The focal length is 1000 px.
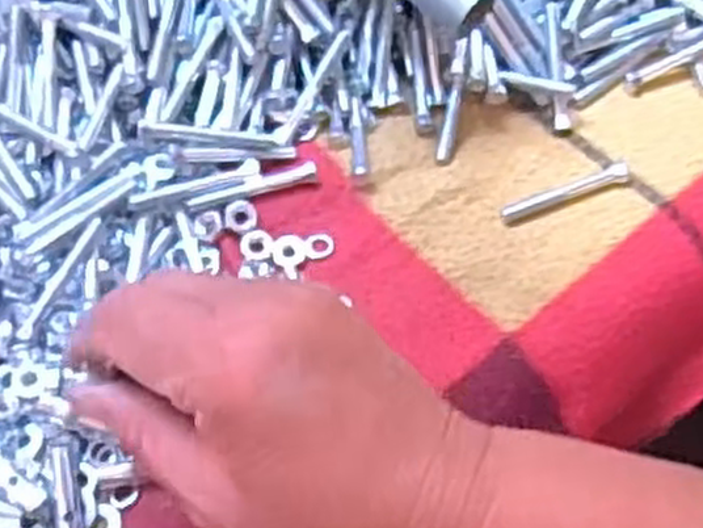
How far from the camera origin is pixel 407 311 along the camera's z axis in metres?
0.41

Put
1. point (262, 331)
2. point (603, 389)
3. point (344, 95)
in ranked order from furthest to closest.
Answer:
point (344, 95) > point (603, 389) > point (262, 331)

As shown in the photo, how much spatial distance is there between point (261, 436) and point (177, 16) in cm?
26.0

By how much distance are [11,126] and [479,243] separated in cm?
20.8

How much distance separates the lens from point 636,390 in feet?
1.41

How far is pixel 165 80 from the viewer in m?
0.45

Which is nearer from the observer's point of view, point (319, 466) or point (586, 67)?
point (319, 466)

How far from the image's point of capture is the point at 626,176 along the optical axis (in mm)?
440

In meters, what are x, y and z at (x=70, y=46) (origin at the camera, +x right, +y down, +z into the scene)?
(-0.127, -0.098, 0.450)

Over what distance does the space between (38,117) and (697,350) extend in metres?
0.31

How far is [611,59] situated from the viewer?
18.66 inches

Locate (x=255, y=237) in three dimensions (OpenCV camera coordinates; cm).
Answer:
(-4.1, -1.2, 42.7)

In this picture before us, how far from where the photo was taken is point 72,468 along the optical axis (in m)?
0.38

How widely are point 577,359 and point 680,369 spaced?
2.39 inches

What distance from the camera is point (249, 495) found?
26.7 centimetres

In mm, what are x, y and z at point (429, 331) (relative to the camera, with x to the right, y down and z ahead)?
(32, 27, 408)

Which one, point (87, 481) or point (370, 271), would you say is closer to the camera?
point (87, 481)

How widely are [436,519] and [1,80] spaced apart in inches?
11.34

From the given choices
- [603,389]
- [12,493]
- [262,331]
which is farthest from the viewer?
[603,389]

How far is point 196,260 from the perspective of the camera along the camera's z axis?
42.2cm

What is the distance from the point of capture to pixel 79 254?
40.9 cm

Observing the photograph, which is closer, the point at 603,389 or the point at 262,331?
the point at 262,331

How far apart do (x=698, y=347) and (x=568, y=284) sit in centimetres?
7.4
